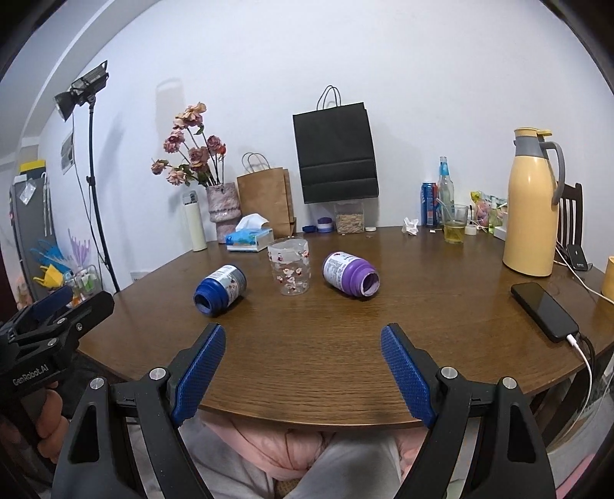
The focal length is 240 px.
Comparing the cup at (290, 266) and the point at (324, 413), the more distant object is the cup at (290, 266).
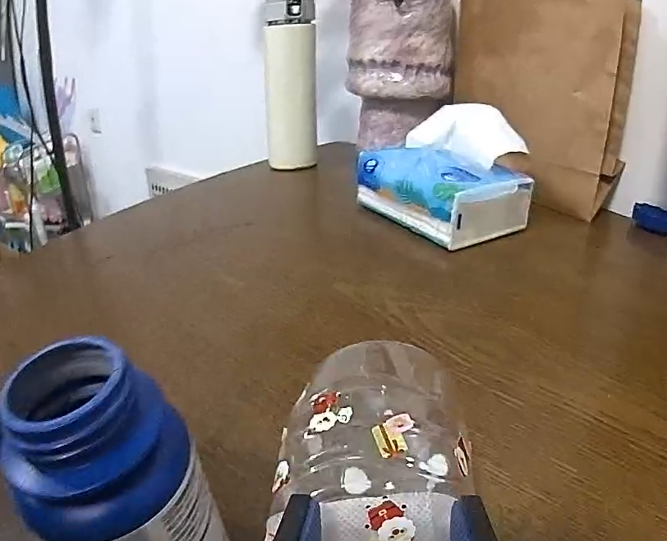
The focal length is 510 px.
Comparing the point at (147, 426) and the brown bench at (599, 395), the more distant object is the brown bench at (599, 395).
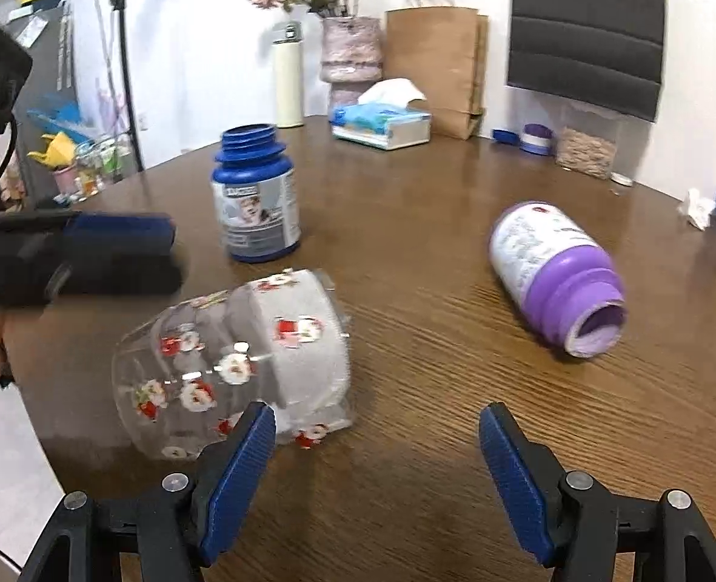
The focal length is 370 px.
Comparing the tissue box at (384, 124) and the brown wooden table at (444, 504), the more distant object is the tissue box.
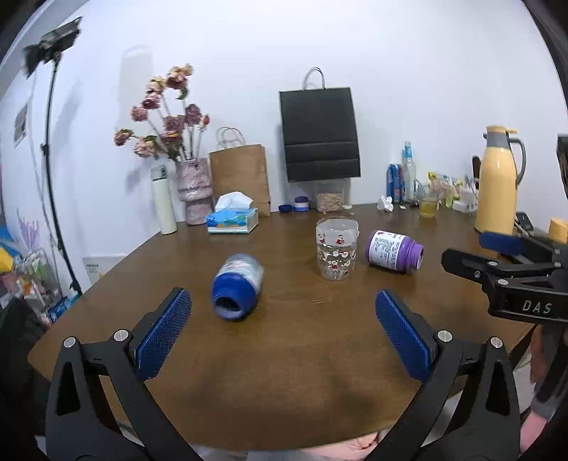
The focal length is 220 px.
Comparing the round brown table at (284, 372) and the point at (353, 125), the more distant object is the point at (353, 125).
